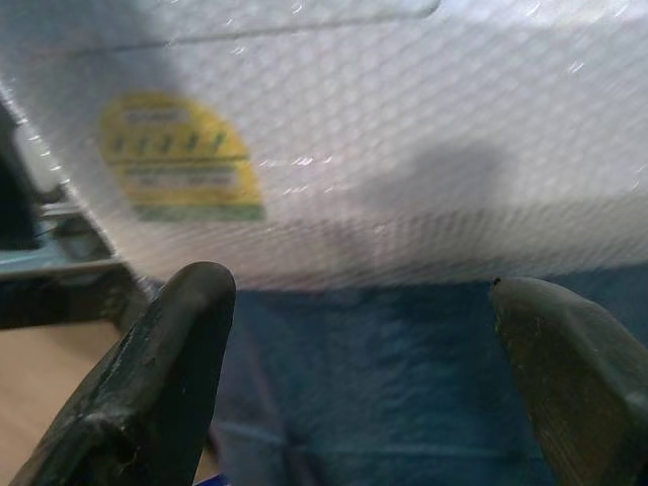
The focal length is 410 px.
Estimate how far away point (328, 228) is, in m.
0.239
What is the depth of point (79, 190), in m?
0.233
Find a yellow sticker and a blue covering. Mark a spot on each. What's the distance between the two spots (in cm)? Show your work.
Yellow sticker: at (176, 158), depth ~ 21.1 cm
Blue covering: at (386, 385), depth ~ 33.7 cm
Offset across the image ~ 20.5 cm
Depth offset = 33.7 - 21.1 = 12.6 cm
Straight-line distance = sqrt(offset across the image**2 + depth offset**2) = sqrt(20.5**2 + 12.6**2) = 24.1 cm
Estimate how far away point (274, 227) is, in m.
0.241
